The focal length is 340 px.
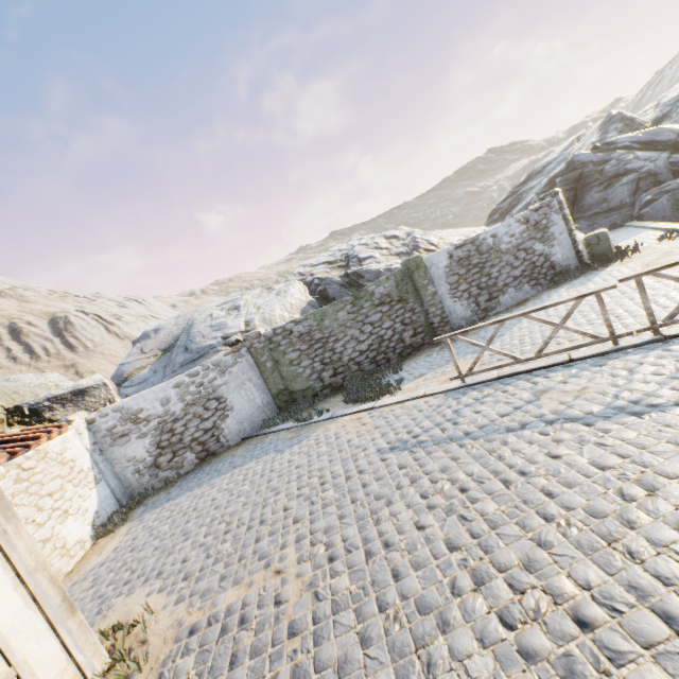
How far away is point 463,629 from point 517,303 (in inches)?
463

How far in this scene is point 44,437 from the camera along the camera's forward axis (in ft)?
13.2

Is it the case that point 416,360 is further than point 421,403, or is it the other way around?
point 416,360

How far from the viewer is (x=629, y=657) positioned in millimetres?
2361

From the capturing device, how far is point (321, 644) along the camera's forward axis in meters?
3.45

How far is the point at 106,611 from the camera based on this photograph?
5668 mm

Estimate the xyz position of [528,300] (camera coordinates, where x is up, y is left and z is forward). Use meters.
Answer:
(1.40, -6.87, 12.31)

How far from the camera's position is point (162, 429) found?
10977 millimetres

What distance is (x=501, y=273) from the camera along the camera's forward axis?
1262cm

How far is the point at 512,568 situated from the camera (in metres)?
3.32

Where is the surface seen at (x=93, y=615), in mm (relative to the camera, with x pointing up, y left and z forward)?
(-4652, 4134, 5715)

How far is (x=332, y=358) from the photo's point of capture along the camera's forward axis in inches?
480

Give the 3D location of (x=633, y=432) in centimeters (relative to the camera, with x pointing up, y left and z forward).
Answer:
(-117, -370, 427)

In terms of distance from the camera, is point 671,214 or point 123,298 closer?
point 671,214

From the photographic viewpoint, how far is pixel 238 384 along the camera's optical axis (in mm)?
11805

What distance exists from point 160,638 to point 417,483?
406 cm

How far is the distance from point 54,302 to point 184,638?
50103mm

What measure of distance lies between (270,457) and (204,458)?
144 inches

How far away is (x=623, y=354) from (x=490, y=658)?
561 cm

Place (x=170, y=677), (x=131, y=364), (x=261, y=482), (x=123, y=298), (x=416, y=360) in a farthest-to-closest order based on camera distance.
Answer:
(x=123, y=298)
(x=131, y=364)
(x=416, y=360)
(x=261, y=482)
(x=170, y=677)

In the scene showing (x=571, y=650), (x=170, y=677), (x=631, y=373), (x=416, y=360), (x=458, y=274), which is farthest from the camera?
(x=458, y=274)

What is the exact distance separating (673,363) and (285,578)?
257 inches
